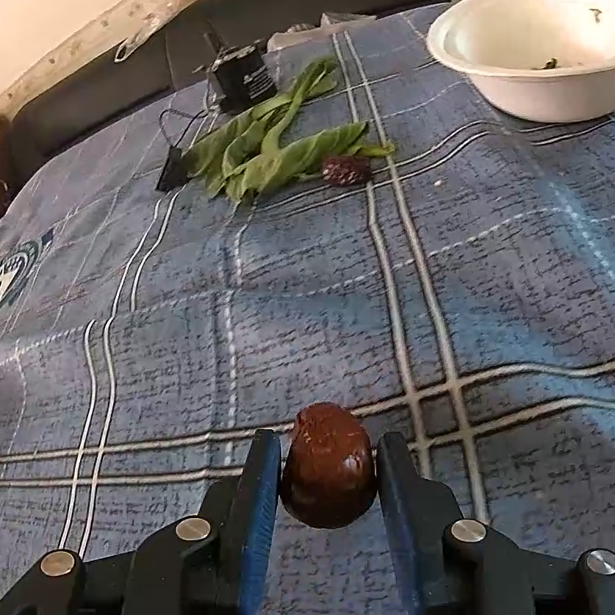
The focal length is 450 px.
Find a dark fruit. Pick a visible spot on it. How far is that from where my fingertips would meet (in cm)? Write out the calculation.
Where the fingertips would meet: at (327, 451), depth ≈ 12.9 cm
Dark fruit: at (327, 465), depth ≈ 10.9 cm
Forward = object depth − fingertip depth = 10.9 − 12.9 = -2.0 cm
Right of the fingertips ≈ 0.0 cm
Down from the fingertips ≈ -0.2 cm
Distance = √(forward² + right² + down²) = √((-2.0)² + 0.0² + (-0.2)²) = 2.0 cm
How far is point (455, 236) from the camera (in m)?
0.179
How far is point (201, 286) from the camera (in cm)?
21.8
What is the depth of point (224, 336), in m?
0.192
